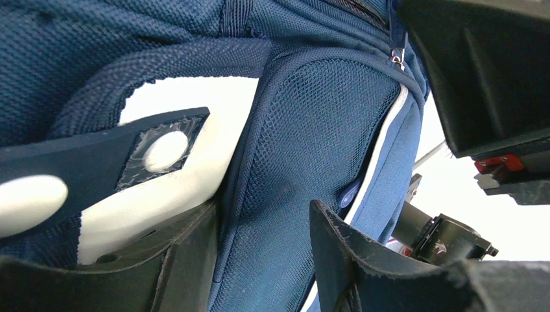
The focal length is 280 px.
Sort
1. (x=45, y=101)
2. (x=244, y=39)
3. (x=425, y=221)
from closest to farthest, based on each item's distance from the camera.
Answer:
1. (x=45, y=101)
2. (x=244, y=39)
3. (x=425, y=221)

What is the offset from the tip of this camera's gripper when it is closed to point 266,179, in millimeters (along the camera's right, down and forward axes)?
(2, -14, -22)

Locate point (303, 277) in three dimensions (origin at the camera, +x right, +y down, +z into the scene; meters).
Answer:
(0.018, 0.085, 0.197)

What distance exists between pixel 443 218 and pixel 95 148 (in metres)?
0.470

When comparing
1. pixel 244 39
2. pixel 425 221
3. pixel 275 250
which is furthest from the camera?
pixel 425 221

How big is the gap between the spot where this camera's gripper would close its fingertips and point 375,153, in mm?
79

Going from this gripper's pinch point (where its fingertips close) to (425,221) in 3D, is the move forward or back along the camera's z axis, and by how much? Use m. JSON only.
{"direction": "forward", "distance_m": 0.280}

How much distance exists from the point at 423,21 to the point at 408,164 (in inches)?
4.71

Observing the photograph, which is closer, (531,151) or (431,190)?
(531,151)

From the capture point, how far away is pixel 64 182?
6.2cm

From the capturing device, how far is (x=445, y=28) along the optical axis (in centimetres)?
12.3

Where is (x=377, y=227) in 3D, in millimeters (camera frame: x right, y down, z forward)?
(83, 59, 234)

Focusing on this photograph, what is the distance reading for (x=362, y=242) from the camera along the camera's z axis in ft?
0.285

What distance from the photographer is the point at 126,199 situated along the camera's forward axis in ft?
0.284

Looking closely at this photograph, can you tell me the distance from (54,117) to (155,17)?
34mm

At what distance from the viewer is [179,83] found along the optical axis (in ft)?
0.252

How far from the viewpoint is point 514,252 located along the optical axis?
0.615 m

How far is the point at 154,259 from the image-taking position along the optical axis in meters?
0.071

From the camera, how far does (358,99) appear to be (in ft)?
0.467

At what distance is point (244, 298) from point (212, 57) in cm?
13.7

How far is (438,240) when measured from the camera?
1.307 feet

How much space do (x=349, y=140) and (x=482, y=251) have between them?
0.337m

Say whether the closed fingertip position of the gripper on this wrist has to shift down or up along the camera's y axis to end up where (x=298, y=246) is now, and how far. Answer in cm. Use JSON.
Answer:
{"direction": "down", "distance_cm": 3.1}

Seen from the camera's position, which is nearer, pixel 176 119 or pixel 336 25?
pixel 176 119

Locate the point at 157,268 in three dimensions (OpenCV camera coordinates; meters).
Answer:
(-0.031, 0.028, 0.071)

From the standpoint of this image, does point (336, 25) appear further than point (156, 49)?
Yes
